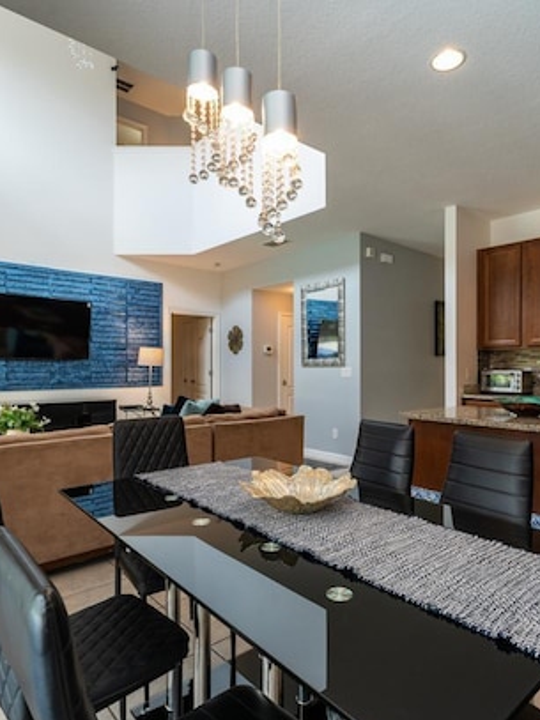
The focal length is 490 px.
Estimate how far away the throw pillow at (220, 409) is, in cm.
423.0
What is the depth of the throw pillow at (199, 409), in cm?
474.2
